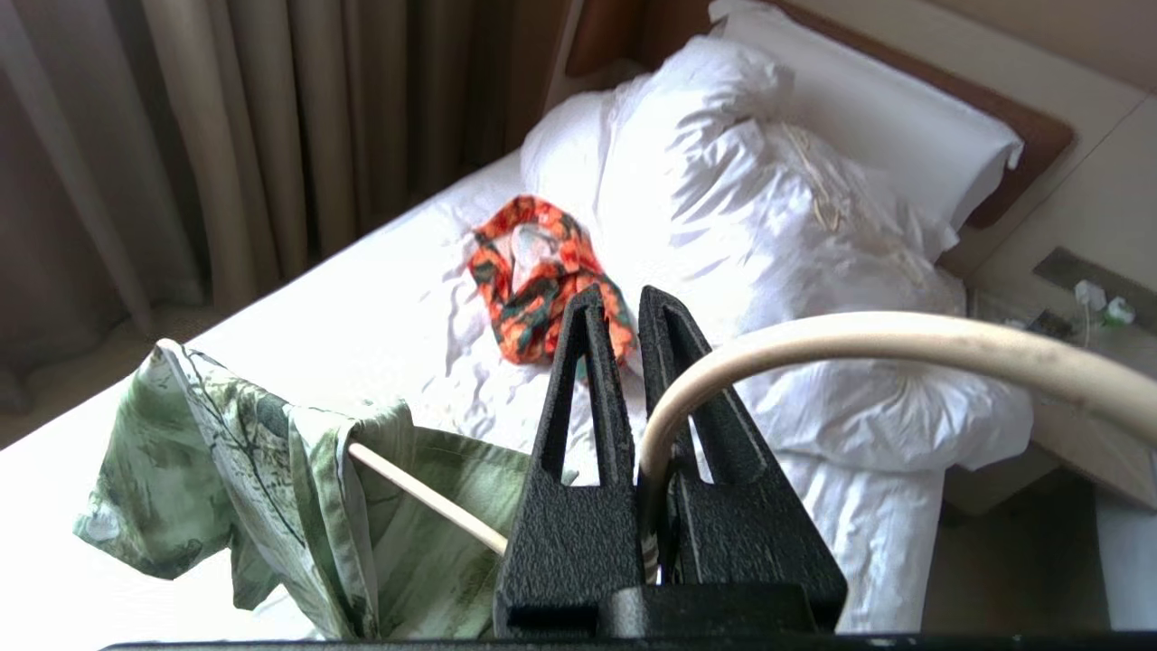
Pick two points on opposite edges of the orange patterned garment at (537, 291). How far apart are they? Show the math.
Physical size ≈ 22.6 cm
Endpoints: (489, 310), (601, 267)
Apparent size = √((601 - 489)² + (310 - 267)²) = 120 px
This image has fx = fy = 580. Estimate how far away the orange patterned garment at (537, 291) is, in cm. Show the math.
Distance from the camera = focal length × physical size / apparent size = 580 × 22.6 / 120 = 109.2 cm
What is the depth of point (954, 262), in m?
1.651
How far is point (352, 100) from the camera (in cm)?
168.1
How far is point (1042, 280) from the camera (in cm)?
156.4
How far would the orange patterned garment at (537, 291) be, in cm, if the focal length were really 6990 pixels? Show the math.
Distance from the camera = focal length × physical size / apparent size = 6990 × 22.6 / 120 = 1316.5 cm
